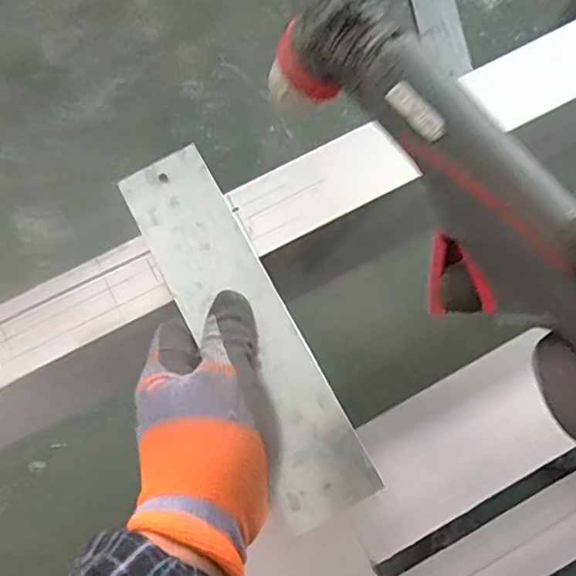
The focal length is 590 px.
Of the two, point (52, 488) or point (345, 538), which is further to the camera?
point (52, 488)

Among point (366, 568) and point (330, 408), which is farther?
point (366, 568)

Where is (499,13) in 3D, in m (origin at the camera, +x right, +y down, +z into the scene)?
(0.285, -0.369, 0.786)

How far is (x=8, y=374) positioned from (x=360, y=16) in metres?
0.289

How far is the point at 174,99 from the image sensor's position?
0.758 metres

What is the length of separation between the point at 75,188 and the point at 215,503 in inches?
22.38

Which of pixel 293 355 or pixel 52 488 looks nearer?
pixel 293 355

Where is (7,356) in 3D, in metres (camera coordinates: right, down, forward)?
(-0.174, 0.042, 0.363)

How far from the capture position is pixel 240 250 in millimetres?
368

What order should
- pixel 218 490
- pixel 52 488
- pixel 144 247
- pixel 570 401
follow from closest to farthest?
pixel 570 401 → pixel 218 490 → pixel 144 247 → pixel 52 488

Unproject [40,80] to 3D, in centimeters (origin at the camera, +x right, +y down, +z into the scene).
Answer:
(-33.3, -27.9, 78.7)

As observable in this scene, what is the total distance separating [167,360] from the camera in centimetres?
32.9

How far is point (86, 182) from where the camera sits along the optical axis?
735 mm

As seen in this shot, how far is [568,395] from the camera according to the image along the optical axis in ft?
0.664

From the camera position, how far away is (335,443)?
0.332 m

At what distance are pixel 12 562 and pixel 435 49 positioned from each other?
2.652 ft

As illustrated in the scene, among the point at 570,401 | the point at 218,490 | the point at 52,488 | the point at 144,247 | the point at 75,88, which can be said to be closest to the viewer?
the point at 570,401

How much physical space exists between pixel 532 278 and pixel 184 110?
2.057ft

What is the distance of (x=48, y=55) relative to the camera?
2.607ft

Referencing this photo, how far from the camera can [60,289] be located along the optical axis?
0.375 m

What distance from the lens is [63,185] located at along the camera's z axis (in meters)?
0.736

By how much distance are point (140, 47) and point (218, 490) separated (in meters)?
0.681

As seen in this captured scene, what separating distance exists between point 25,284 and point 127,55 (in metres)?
0.331
